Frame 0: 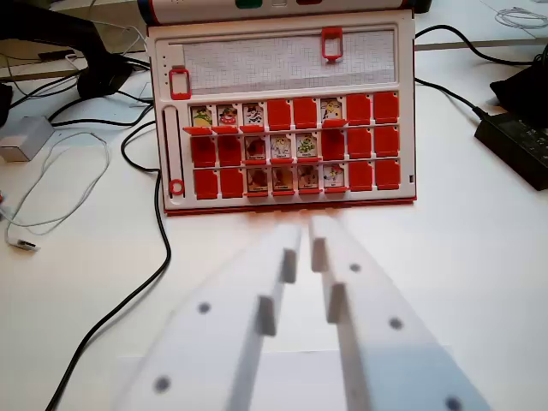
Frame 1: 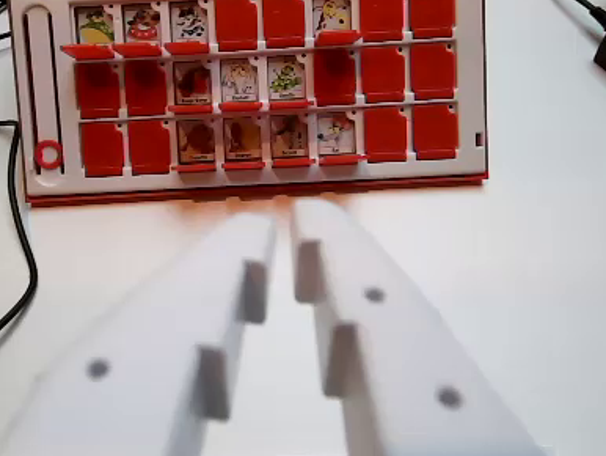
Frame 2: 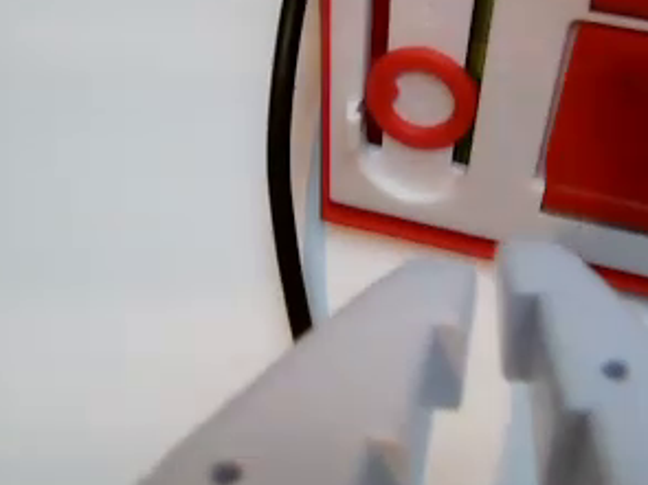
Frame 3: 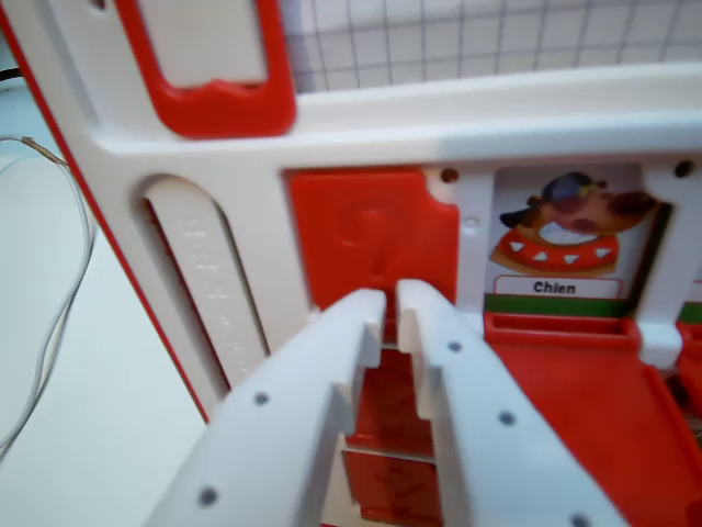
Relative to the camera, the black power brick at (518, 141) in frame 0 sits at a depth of 0.370 m.
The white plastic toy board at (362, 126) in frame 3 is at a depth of 0.057 m.
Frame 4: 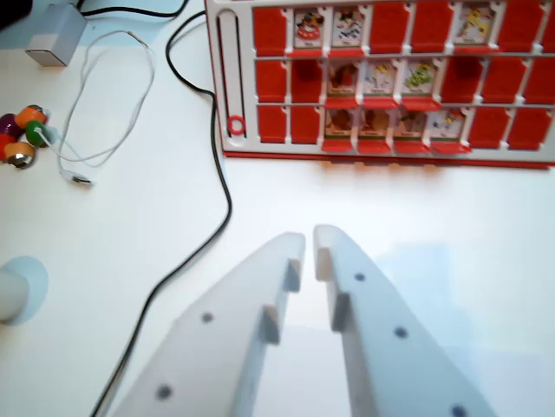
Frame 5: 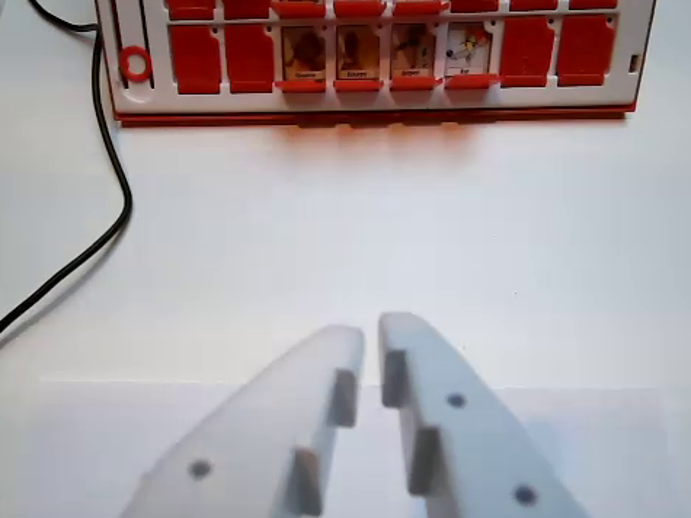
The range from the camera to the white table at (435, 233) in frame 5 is 0.278 m.
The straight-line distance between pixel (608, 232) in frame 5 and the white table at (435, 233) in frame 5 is 0.091 m.
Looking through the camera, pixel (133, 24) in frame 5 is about 0.288 m away.
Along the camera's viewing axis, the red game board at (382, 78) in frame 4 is 0.252 m out.
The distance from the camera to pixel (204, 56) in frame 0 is 0.346 m.
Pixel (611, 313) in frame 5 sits 0.256 m from the camera.
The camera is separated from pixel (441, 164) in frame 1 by 0.367 m.
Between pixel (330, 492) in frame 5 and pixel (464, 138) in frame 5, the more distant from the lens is pixel (464, 138) in frame 5.
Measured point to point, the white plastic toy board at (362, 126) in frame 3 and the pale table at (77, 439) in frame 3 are 0.203 m apart.
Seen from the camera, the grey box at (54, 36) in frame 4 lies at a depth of 0.374 m.
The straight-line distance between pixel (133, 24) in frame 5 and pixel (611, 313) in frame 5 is 0.302 m.
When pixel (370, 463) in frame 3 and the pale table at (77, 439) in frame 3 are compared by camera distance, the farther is the pale table at (77, 439) in frame 3.
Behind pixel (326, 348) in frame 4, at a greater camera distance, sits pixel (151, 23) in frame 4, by 0.142 m.
